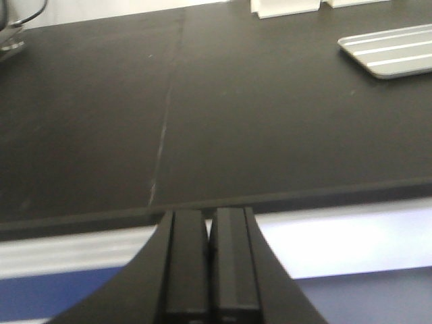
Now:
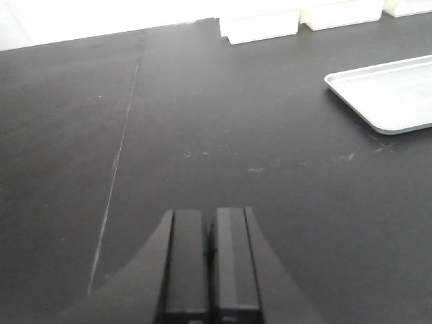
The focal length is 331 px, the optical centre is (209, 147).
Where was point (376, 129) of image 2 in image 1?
[375, 75]
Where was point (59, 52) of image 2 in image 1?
[111, 24]
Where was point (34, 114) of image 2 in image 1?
[99, 67]
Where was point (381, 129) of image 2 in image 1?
[378, 75]
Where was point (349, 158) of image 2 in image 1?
[350, 94]
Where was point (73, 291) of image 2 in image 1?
[146, 164]
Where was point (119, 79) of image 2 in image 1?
[165, 44]
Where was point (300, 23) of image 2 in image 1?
[321, 2]
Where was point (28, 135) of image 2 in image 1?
[96, 81]
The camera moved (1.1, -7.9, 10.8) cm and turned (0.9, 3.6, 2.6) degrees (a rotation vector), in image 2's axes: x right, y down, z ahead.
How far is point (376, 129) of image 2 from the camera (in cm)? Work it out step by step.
Same point in image 1: (375, 75)
Lens distortion: small
Without the rotation = (375, 75) rotated by (-0.9, -3.6, -2.6) degrees = (346, 76)
Parallax in y = 76 − 129 = -53 px
Pixels from centre = 76 − 147 = -71 px
Depth = (focal length × move down − pixels from centre × move ahead) ÷ parallax = (331 × (-7.9) − (-71) × 10.8) ÷ (-53) = (-2614.9 − (-766.8)) ÷ (-53) = -1848.1 ÷ (-53) = 34.9 cm
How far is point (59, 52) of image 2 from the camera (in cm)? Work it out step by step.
Same point in image 1: (111, 24)
Lens distortion: small
Without the rotation = (111, 24) rotated by (-0.9, -3.6, -2.6) degrees = (83, 32)
Parallax in x = 83 − 59 = 24 px
Pixels from centre = 83 − 209 = -126 px
Depth = (focal length × move right − pixels from centre × move ahead) ÷ parallax = (331 × 1.1 − (-126) × 10.8) ÷ 24 = (364.1 − (-1360.8)) ÷ 24 = 1724.9 ÷ 24 = 71.9 cm
